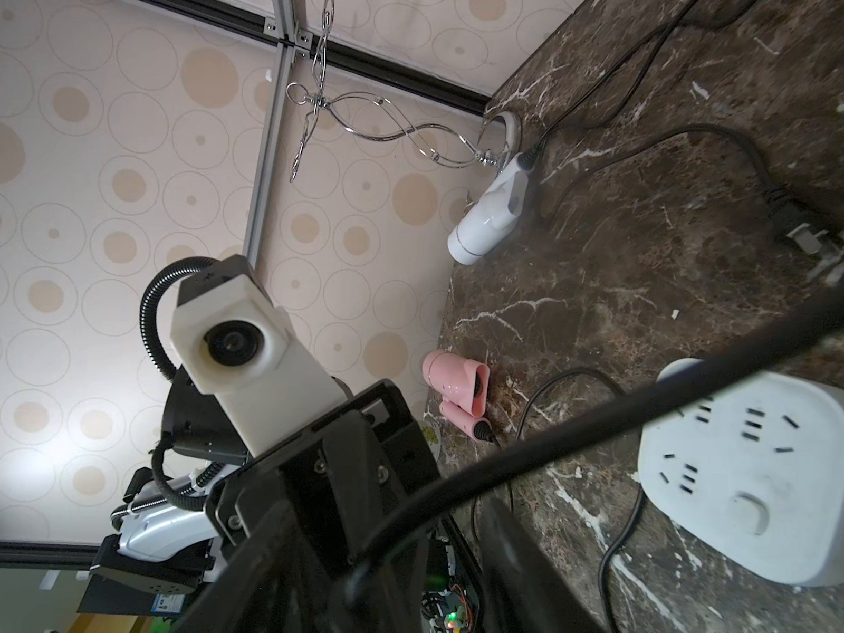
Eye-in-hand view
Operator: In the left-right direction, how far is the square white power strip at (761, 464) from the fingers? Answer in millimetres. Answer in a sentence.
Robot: Seen from the wrist camera, the square white power strip at (761, 464) is offset from the fingertips by 195 mm right.
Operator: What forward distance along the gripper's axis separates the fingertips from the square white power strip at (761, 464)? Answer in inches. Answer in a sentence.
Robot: The forward offset of the square white power strip at (761, 464) from the gripper's fingertips along the tool axis is 2.9 in.
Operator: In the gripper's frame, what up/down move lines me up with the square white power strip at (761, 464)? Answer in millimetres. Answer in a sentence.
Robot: The up/down offset of the square white power strip at (761, 464) from the tool axis, in the gripper's own frame, is 61 mm down.
